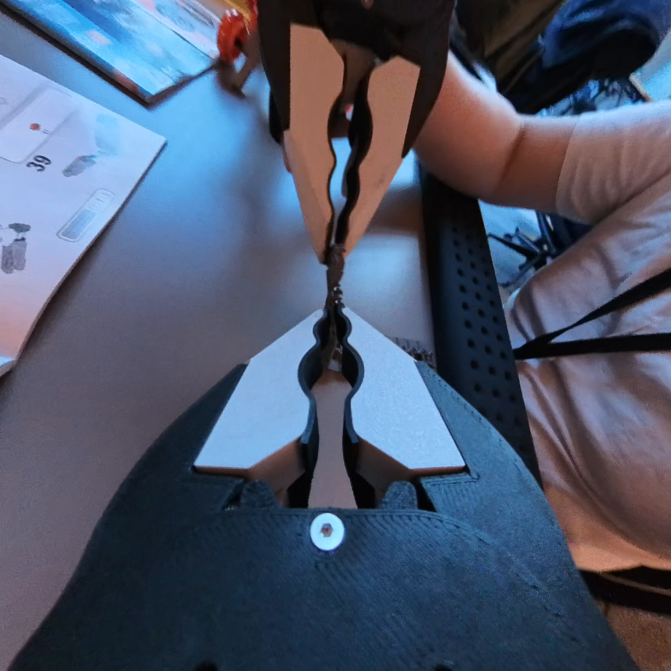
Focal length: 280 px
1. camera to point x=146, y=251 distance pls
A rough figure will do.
Point x=146, y=251 sits about 18 centimeters away.
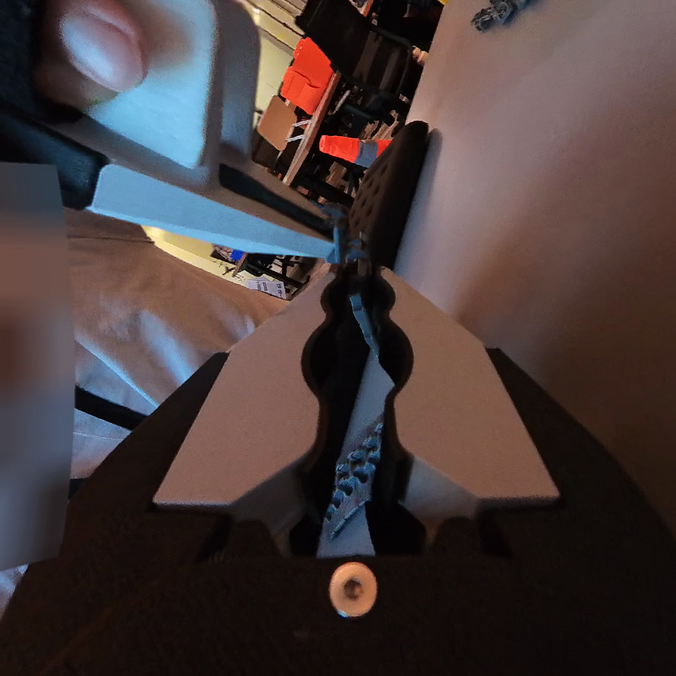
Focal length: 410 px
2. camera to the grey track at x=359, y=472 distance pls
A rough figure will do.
The grey track at x=359, y=472 sits about 20 centimeters away.
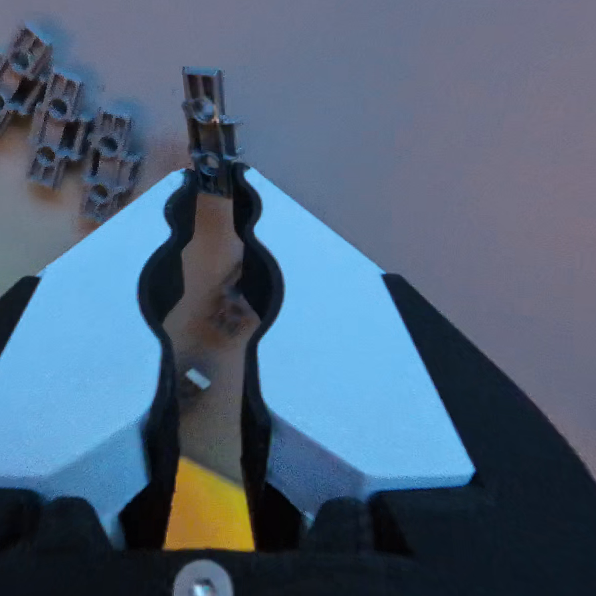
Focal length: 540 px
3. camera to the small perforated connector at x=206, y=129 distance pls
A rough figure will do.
The small perforated connector at x=206, y=129 sits about 12 centimeters away.
